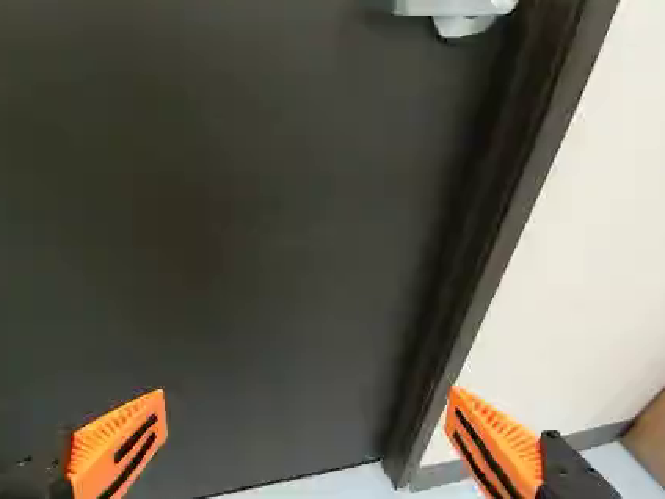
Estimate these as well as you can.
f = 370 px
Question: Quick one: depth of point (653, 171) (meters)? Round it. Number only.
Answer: 0.58

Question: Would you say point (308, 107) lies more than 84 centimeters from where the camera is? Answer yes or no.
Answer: no

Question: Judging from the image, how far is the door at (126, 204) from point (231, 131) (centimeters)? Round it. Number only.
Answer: 16

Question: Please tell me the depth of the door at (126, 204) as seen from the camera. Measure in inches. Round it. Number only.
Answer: 18

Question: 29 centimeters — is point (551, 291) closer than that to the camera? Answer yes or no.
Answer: no

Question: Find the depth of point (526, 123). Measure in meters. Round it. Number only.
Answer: 0.48

